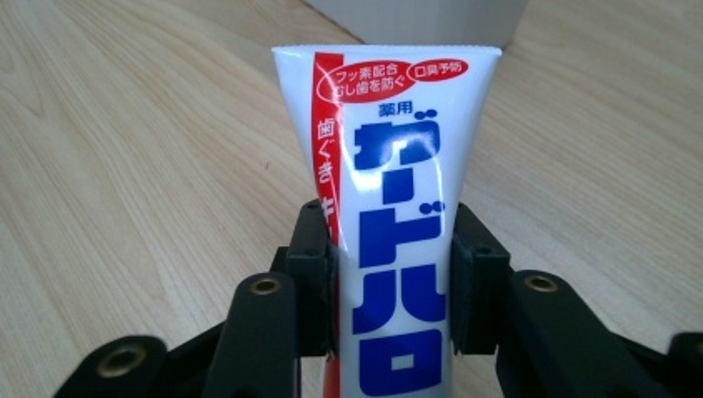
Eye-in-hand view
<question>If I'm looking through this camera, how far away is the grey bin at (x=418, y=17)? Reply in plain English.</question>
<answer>The grey bin at (x=418, y=17) sits 156 millimeters from the camera.</answer>
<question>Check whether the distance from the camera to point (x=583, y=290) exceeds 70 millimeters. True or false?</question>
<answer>True.</answer>
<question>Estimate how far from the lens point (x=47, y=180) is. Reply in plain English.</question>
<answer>The range from the camera to point (x=47, y=180) is 190 millimeters.</answer>
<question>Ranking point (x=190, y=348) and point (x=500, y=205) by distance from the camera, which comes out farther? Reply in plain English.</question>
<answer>Measured from the camera, the farther of point (x=190, y=348) and point (x=500, y=205) is point (x=500, y=205).</answer>
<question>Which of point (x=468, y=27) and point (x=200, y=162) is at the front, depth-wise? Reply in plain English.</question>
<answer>Between point (x=468, y=27) and point (x=200, y=162), the one more in the foreground is point (x=468, y=27).</answer>
